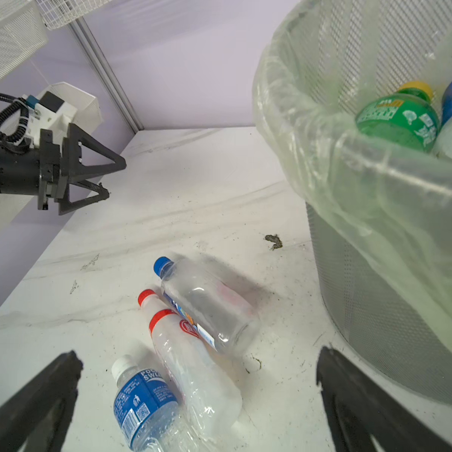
**Question:** If the white cap at (125, 361) had been mistakenly moved to exactly where the green bottle at (399, 118) is, which way would it need to go back in the image, left or right?
a. left b. right
**Answer:** a

**Question:** Taking the gripper as zero, is the green bottle at (399, 118)'s sideways error toward the camera's right or left?
a. left b. right
**Answer:** b

**Question:** Suppose the picture were reflected as in a mirror. Where would the white cap at (125, 361) sit relative to the gripper, left or right?
a. left b. right
**Answer:** b

